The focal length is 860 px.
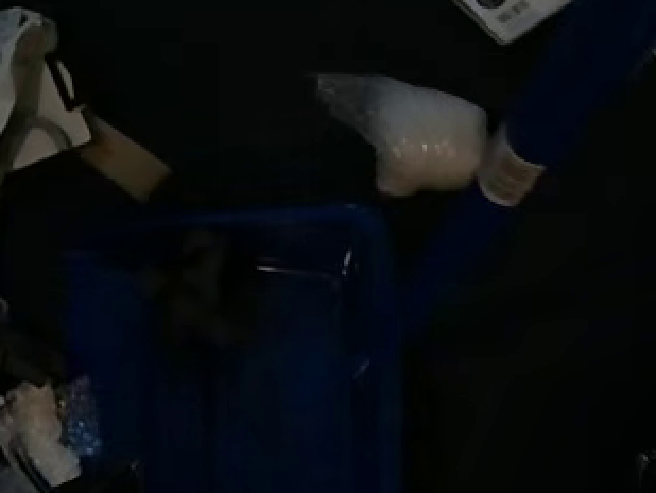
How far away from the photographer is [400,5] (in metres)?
0.625

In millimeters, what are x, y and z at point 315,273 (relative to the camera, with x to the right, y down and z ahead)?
(-8, 18, 561)

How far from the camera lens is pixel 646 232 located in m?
0.603

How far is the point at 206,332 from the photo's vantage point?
0.503m

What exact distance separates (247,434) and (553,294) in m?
0.226

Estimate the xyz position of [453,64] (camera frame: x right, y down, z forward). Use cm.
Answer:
(8.7, -12.5, 61.5)

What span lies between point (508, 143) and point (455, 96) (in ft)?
1.256

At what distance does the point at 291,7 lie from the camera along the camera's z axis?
619 millimetres

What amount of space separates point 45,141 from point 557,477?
0.398m

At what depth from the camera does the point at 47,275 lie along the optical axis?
556 millimetres

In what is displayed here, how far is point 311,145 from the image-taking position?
589mm

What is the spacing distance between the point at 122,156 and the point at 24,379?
160mm

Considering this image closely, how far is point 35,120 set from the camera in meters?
0.564

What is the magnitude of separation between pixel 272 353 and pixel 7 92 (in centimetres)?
23.2

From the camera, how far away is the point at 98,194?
0.575 m

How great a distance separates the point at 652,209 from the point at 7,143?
0.437 meters

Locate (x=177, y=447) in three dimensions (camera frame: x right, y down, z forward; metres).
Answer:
(-0.094, 0.126, 0.528)

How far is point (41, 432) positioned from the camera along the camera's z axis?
20.51 inches
